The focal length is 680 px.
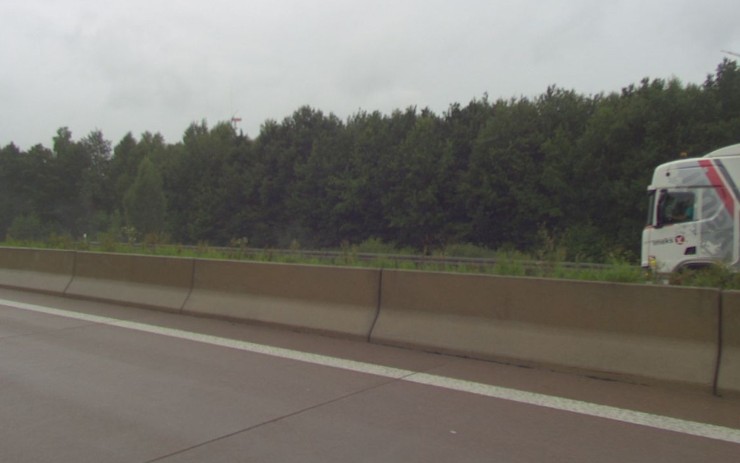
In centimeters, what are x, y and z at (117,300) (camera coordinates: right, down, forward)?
(-409, 108, 1090)

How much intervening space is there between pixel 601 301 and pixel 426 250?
2179 millimetres

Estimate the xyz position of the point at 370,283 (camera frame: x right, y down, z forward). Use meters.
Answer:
(-0.01, 0.58, 8.01)

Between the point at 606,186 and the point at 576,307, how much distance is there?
50096 millimetres

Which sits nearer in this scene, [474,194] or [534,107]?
[474,194]

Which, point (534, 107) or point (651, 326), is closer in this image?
point (651, 326)

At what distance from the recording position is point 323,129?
250 ft

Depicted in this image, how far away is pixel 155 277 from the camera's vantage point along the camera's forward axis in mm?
10503

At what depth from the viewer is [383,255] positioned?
26.4 feet

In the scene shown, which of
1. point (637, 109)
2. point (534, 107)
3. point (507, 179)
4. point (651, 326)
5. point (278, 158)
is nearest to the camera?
point (651, 326)

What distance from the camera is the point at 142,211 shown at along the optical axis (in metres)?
65.4

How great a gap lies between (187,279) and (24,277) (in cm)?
509

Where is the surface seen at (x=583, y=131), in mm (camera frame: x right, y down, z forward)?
(18724, -8601, 60708)

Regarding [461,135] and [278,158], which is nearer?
[461,135]

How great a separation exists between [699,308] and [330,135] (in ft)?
231

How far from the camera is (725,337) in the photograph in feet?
18.8

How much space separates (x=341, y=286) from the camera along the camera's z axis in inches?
324

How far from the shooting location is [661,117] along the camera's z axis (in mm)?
51970

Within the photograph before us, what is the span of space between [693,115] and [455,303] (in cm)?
5056

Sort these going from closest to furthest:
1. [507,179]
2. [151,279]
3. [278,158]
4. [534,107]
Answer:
[151,279]
[507,179]
[534,107]
[278,158]

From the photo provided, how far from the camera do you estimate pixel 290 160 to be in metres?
74.7

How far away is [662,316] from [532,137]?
57346 millimetres

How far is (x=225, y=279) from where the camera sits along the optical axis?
31.6ft
